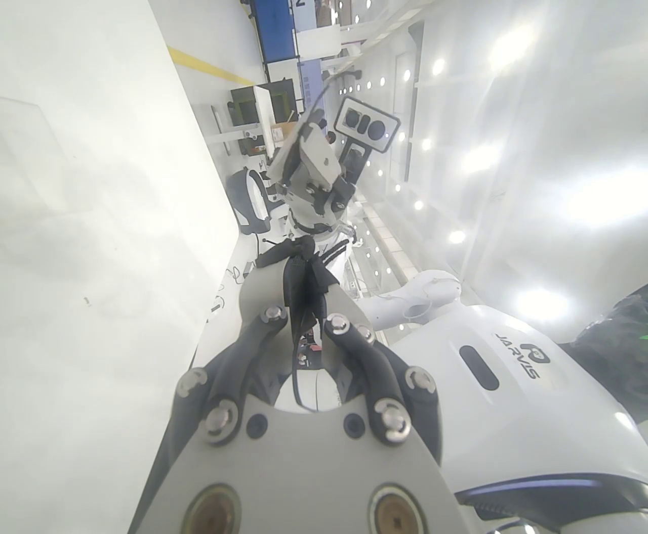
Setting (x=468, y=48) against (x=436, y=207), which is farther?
(x=436, y=207)

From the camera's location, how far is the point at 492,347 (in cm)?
34.7

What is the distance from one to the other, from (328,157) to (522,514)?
0.499m

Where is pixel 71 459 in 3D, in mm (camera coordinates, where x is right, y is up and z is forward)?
(-228, -185, 214)

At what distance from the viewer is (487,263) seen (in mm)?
4264

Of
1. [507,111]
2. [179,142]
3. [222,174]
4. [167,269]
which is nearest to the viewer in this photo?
[167,269]

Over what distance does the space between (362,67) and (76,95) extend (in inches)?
312.94

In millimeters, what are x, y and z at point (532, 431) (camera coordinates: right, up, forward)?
(273, -205, 279)

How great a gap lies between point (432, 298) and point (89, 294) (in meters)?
0.586

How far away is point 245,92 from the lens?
276.3cm

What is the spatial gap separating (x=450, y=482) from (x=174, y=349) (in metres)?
0.451

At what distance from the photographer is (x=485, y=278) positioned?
4358mm

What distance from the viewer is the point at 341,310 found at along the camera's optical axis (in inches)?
3.82

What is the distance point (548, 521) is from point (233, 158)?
10.399 ft

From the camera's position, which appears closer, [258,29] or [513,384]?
[513,384]

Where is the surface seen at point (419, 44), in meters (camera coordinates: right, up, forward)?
(2.267, 4.620, 4.732)

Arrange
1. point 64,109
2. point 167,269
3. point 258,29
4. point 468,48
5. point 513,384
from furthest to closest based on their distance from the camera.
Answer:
point 258,29 > point 468,48 > point 167,269 > point 513,384 > point 64,109

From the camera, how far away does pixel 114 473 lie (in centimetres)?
24.8

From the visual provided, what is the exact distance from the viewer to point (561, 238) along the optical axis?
317.1 cm

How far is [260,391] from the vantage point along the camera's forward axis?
7.8 centimetres

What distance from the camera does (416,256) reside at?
5596mm

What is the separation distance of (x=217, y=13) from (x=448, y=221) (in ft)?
16.944

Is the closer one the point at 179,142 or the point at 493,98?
the point at 179,142
